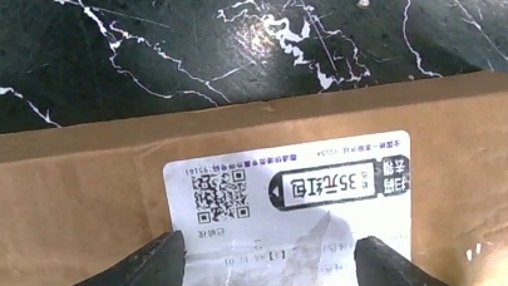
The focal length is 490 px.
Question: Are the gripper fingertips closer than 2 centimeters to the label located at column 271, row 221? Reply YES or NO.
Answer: YES

